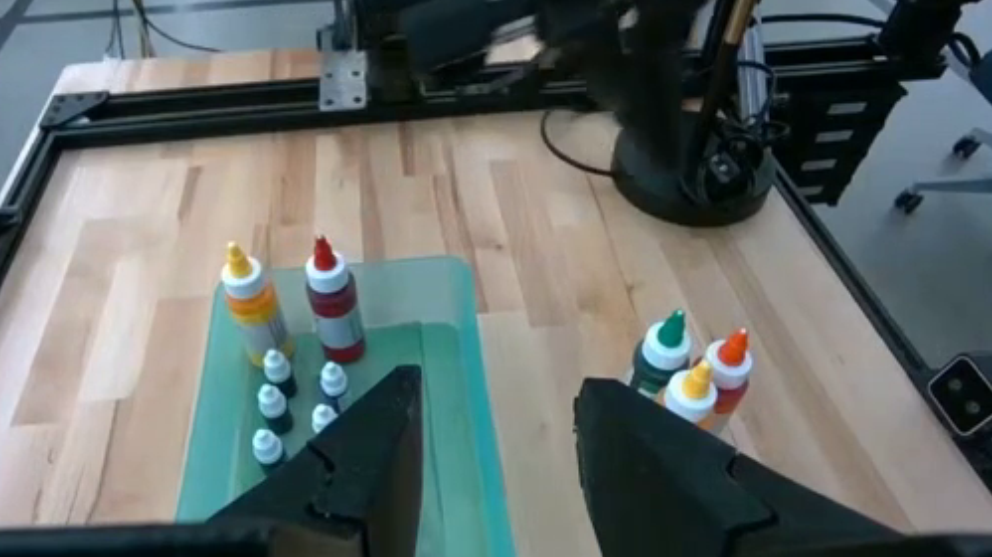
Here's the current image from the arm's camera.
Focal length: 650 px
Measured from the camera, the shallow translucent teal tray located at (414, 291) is 0.51 meters away.
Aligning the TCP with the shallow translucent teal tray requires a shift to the left.
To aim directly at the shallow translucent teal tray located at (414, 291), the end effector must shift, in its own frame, down.
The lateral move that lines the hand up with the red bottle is 0.09 meters to the left.
